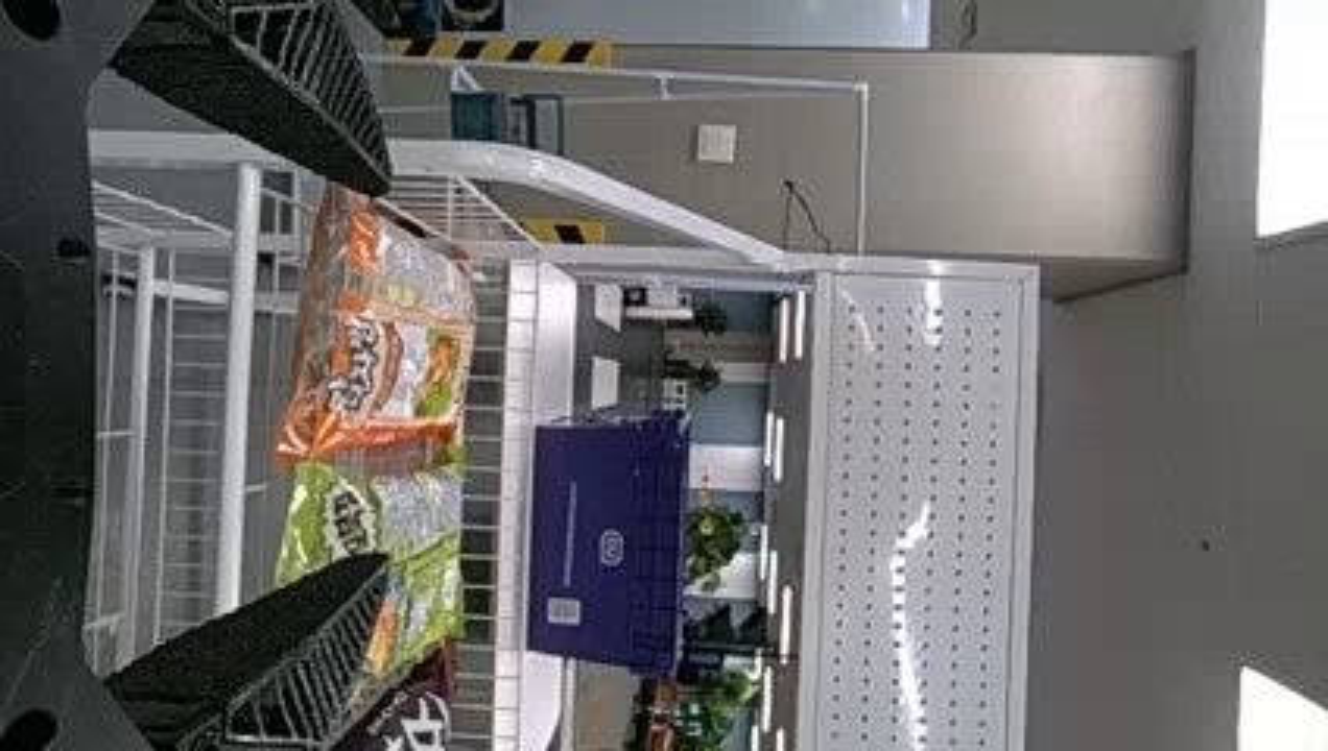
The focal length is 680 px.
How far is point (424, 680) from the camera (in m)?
0.539
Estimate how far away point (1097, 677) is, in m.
2.571
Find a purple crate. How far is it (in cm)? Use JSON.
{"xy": [612, 467], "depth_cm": 143.9}
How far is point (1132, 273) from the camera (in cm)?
232.6
